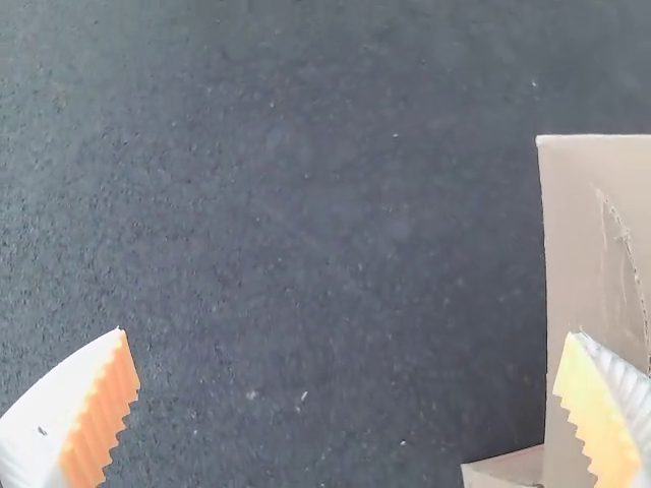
Operator: At what distance from the camera does pixel x=110, y=362 appear, in mm?
Robot: 113mm
Operator: How much distance separates the camera from pixel x=238, y=173, in mm?
Robot: 300mm
Operator: what depth is pixel x=448, y=180 at
Report lengths in mm.
Robot: 312mm
Operator: Give me the range from the camera to pixel x=164, y=231. Report lengths in mm.
Robot: 288mm
